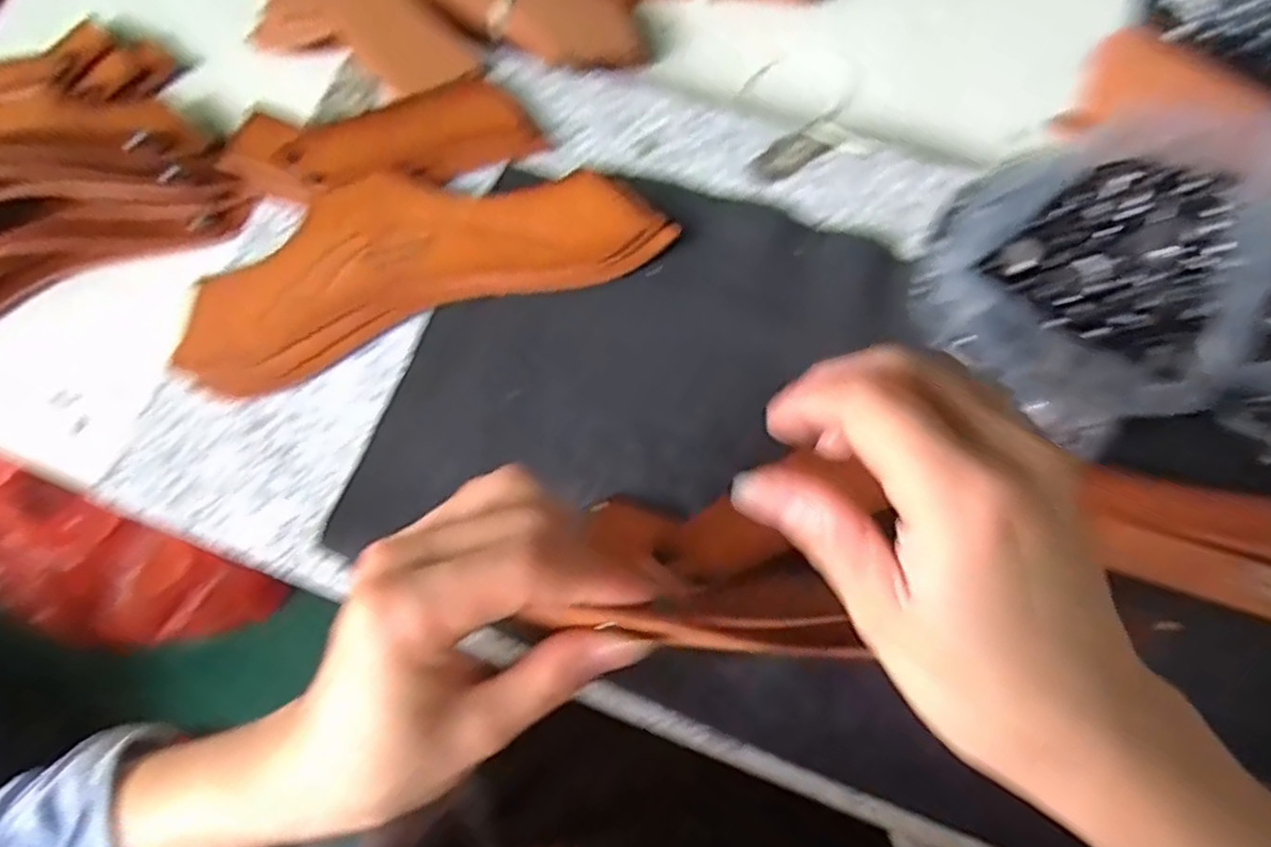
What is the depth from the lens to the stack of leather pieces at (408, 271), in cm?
36.5
